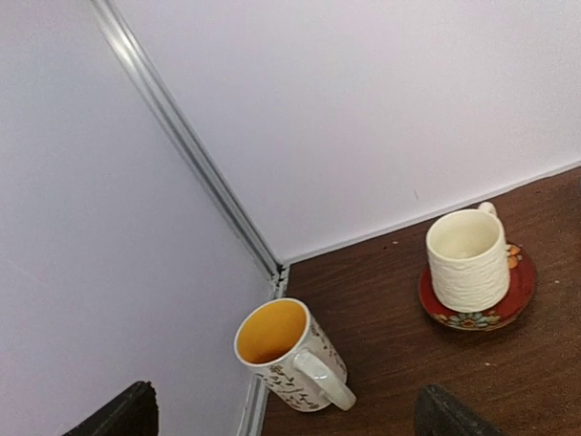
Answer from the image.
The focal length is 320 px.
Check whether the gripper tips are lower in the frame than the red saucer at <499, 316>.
yes

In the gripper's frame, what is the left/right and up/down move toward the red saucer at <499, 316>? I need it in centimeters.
right 24.3 centimetres, down 11.9 centimetres

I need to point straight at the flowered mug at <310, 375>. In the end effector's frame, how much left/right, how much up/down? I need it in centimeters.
right 2.1 centimetres, down 13.7 centimetres

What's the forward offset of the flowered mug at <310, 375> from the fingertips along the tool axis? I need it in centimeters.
about 13.5 centimetres

